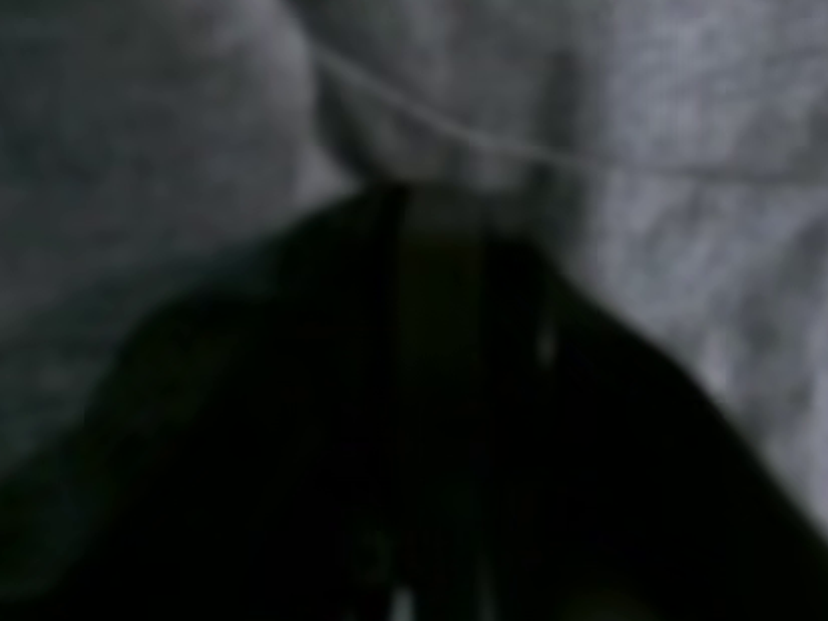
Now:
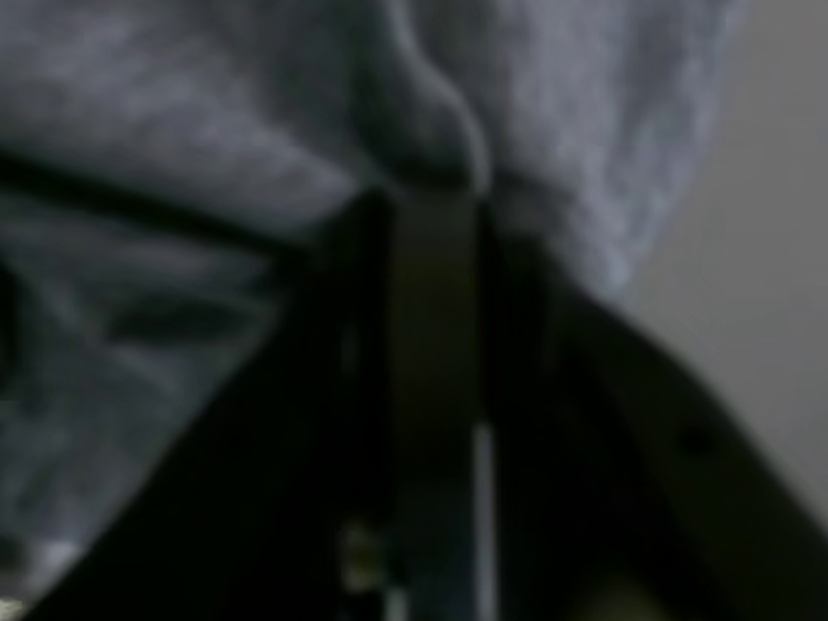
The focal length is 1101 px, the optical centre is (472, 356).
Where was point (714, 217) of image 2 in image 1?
out of view
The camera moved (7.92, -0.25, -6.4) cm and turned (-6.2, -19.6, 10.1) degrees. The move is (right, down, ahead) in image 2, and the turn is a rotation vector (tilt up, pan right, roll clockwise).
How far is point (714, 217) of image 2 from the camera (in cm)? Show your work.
Same point in image 1: out of view, so can't triangulate
Estimated depth ≈ 21.6 cm
